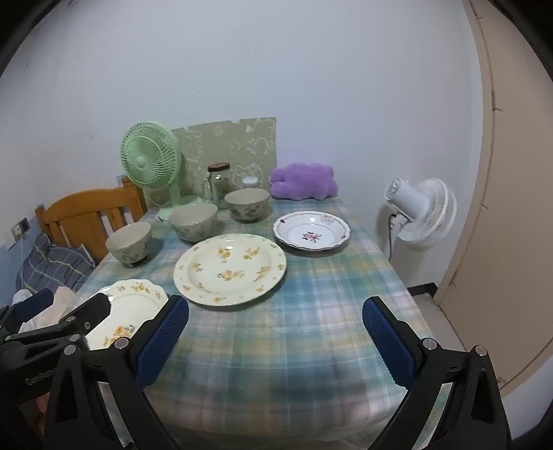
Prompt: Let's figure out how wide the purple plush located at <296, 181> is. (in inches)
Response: 4.8

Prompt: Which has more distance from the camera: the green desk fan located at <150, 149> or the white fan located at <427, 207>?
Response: white fan

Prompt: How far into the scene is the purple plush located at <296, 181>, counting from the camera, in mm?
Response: 681

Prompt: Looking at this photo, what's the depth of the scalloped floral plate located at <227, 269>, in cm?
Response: 40.2

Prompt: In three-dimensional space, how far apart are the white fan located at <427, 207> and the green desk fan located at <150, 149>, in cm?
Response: 88.6

